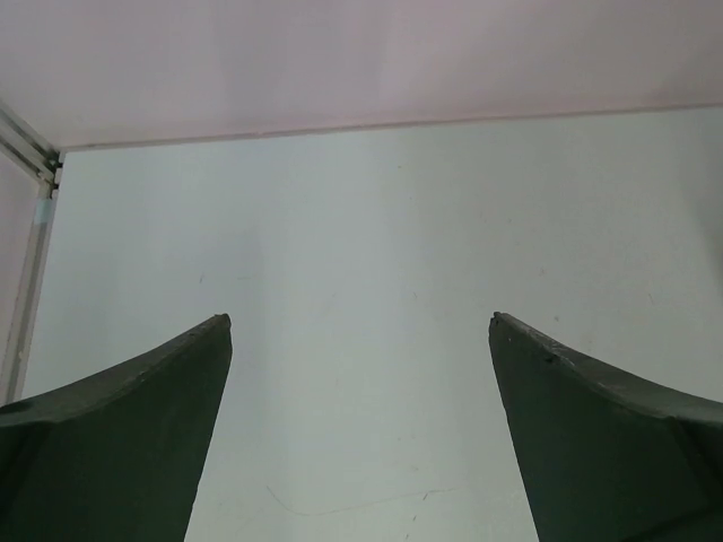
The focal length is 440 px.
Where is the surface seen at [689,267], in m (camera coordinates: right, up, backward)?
(0.345, 0.008, -0.465)

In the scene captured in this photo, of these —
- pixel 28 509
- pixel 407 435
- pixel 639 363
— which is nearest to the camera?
pixel 28 509

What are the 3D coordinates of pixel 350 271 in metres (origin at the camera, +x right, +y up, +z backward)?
(-0.015, 0.003, -0.458)

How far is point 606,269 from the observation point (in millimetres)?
463

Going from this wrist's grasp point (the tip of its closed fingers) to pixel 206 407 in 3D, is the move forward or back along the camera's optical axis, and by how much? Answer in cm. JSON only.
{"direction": "back", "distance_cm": 2.3}

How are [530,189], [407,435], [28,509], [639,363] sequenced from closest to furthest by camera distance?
[28,509]
[407,435]
[639,363]
[530,189]

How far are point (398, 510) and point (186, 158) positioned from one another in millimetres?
431

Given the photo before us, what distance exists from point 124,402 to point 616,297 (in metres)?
0.477

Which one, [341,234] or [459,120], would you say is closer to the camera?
[341,234]

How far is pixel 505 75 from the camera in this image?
1.560 ft

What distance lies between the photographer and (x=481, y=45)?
0.437 meters

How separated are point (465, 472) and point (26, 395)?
0.412 metres

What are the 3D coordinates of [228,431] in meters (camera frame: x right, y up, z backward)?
(-0.124, -0.143, -0.399)

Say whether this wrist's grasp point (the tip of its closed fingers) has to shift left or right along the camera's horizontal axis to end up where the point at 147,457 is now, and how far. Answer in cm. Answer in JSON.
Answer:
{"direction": "left", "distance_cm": 4.4}

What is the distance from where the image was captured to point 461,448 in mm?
397

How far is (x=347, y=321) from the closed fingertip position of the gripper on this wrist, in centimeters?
29.1

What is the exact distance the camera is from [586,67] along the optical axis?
0.473 meters

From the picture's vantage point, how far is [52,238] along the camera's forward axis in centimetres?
46.9

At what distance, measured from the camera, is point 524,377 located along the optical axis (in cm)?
11.8

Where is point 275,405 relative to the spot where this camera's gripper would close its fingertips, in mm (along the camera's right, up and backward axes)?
(-82, -104, -259)

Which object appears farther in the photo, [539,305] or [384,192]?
[384,192]

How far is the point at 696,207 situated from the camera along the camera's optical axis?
0.491m

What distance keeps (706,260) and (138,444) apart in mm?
561

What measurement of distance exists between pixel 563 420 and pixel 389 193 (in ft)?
1.365

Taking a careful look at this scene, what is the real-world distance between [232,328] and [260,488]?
0.149 metres

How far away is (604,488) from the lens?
0.261 feet

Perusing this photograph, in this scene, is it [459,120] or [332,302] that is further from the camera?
[459,120]
